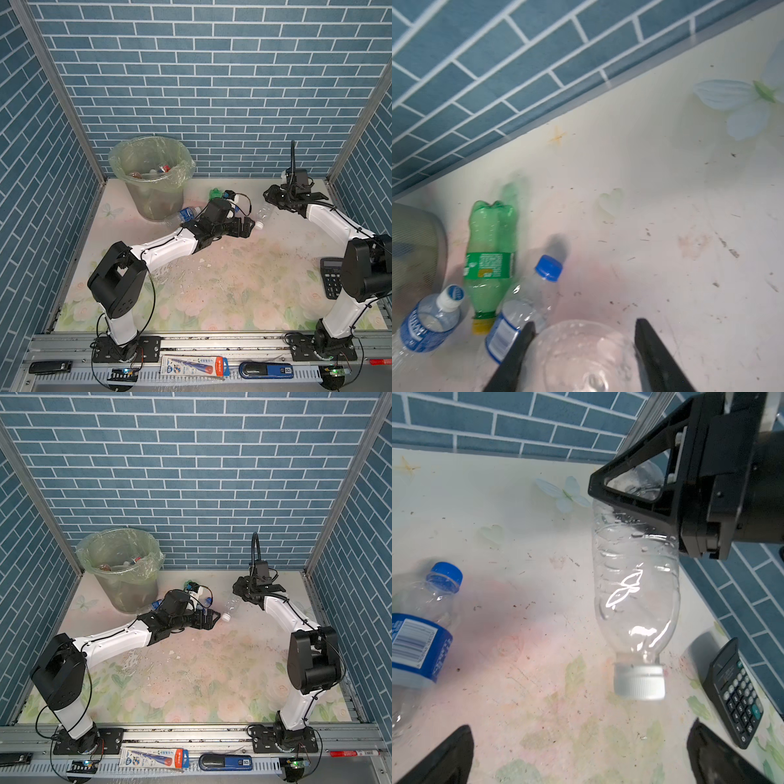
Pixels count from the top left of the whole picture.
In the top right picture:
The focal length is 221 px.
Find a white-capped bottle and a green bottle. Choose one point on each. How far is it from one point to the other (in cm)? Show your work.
White-capped bottle: at (423, 326), depth ~ 30.6 cm
Green bottle: at (490, 258), depth ~ 28.4 cm
Offset across the image ~ 13.8 cm
Depth offset = 30.6 - 28.4 = 2.2 cm
Total distance = sqrt(offset across the image**2 + depth offset**2) = sqrt(13.8**2 + 2.2**2) = 14.0 cm
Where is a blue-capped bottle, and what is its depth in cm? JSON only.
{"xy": [523, 305], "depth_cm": 25.2}
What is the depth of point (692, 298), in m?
0.218
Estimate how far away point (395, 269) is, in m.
0.335
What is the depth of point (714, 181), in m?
0.231
